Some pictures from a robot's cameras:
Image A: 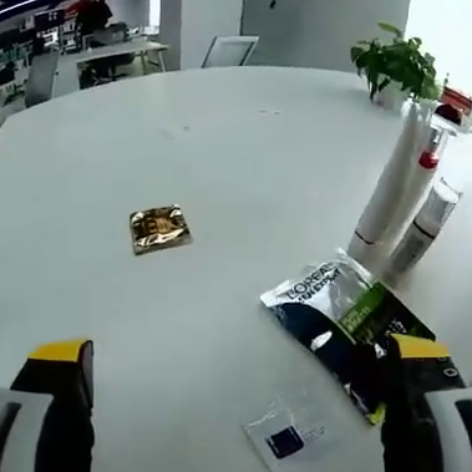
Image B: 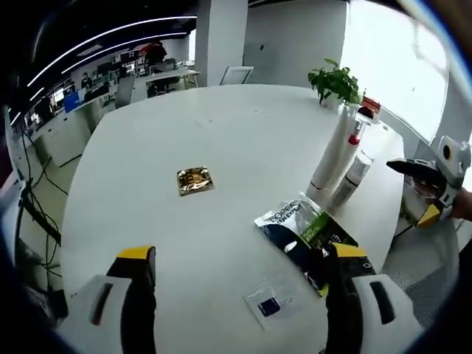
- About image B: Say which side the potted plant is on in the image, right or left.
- right
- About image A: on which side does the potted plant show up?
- right
